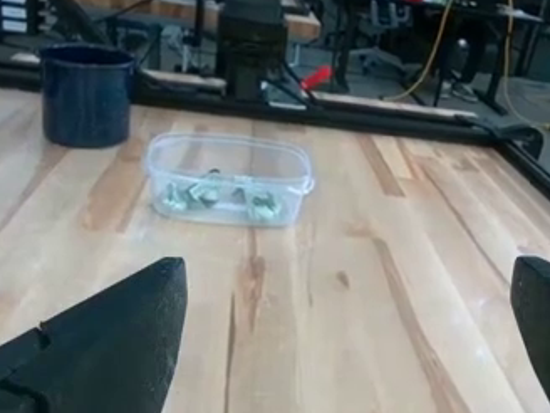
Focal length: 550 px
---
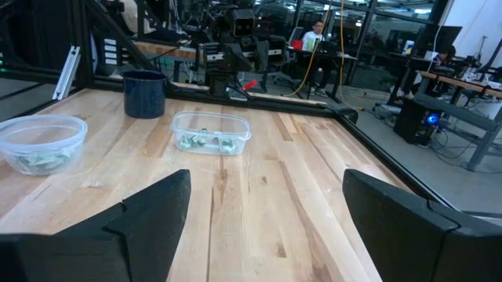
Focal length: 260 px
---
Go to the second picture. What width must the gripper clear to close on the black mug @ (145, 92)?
around 8.4 centimetres
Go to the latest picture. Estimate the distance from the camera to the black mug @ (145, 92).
around 54.2 centimetres
